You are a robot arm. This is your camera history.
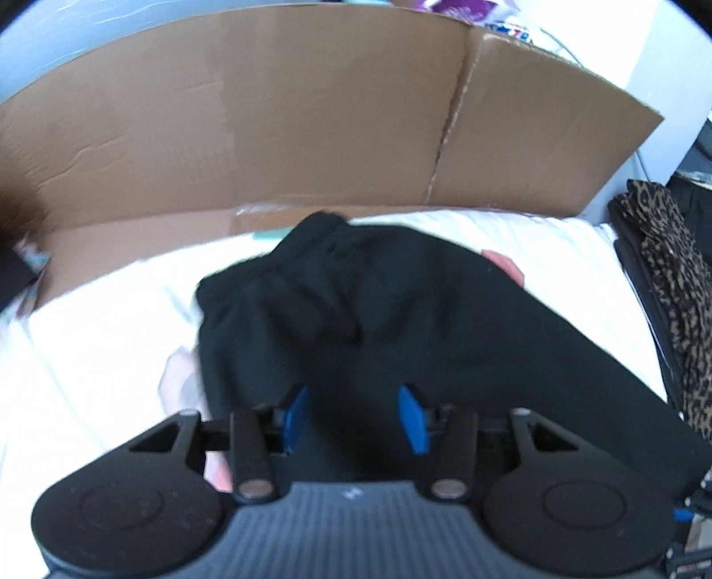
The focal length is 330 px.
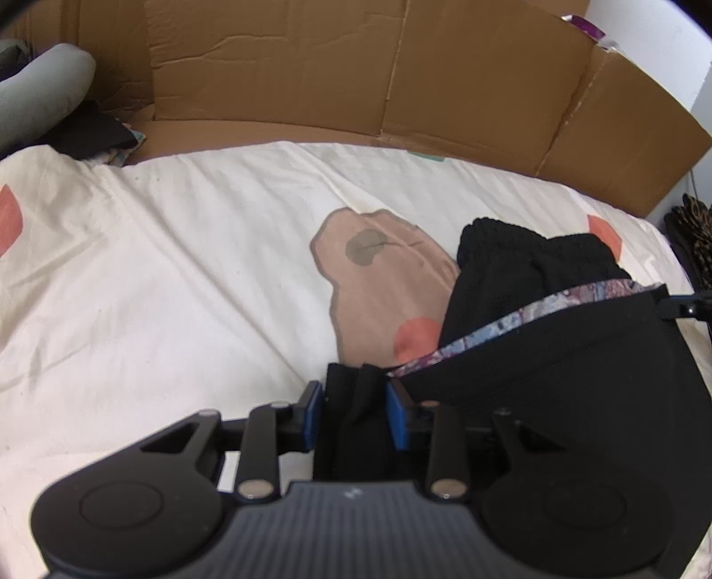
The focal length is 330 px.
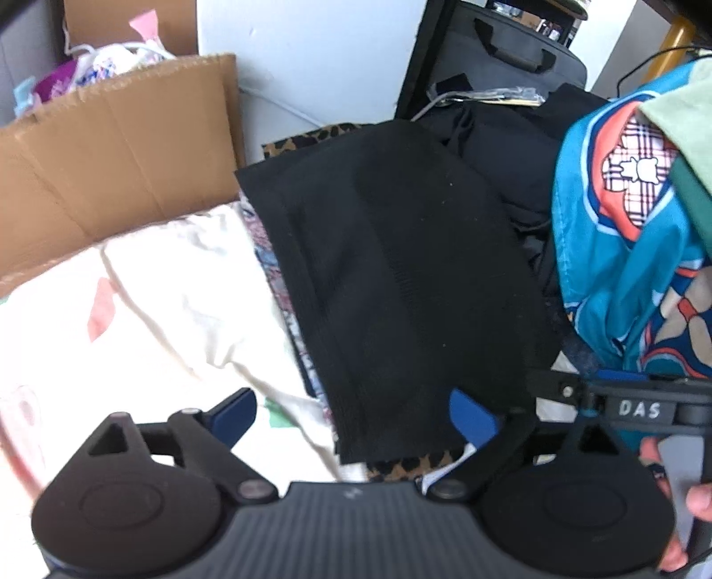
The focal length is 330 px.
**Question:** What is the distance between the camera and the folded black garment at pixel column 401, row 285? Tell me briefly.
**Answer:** About 24.5 cm from the camera.

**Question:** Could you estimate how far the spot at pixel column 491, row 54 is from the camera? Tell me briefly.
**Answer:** About 43.2 cm.

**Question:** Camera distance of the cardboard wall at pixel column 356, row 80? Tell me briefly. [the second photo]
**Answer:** Somewhere near 25.6 cm.

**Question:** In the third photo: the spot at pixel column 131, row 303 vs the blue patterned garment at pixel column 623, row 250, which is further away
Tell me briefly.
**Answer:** It's the spot at pixel column 131, row 303.

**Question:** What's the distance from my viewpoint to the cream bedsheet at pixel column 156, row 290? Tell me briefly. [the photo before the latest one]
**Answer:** It's 15.7 cm away.

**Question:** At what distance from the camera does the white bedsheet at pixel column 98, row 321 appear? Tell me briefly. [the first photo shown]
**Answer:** 22.4 cm.

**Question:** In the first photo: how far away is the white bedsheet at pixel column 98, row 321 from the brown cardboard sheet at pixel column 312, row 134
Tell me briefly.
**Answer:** Roughly 25.4 cm in a straight line.

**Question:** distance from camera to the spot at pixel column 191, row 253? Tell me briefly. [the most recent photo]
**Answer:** 32.9 cm from the camera.

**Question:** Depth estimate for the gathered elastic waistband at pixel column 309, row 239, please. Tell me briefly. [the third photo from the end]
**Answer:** Looks like 23.6 cm.

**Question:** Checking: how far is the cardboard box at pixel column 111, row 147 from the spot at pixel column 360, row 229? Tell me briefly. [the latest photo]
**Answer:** Somewhere around 27.3 cm.

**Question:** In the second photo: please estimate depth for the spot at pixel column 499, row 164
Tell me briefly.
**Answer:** The depth is 34.0 cm.

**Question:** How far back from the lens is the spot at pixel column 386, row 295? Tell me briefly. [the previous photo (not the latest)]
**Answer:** It's 17.9 cm away.

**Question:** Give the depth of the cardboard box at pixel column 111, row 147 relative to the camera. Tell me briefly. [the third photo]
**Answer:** 23.4 cm.

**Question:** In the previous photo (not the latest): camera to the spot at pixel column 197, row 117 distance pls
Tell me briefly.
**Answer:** Approximately 29.2 cm.

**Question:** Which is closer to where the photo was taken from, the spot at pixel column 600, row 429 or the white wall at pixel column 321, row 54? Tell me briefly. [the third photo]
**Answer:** The spot at pixel column 600, row 429.

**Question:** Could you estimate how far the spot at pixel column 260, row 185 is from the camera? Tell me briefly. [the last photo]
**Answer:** Approximately 26.9 cm.

